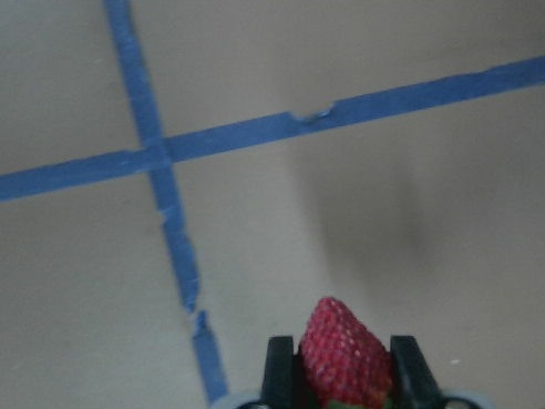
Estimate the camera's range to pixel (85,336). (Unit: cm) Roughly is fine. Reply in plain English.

It's 21 cm away.

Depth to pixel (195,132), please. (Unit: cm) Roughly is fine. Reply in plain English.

The camera is 20 cm from pixel (195,132).

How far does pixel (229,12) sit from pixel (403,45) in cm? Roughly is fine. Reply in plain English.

The distance is about 7 cm.

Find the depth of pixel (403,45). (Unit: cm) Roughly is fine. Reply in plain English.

It's 19 cm away.

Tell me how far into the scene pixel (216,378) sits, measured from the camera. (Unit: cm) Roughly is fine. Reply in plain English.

It's roughly 21 cm from the lens.

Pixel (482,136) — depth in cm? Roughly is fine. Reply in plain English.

That's 19 cm.

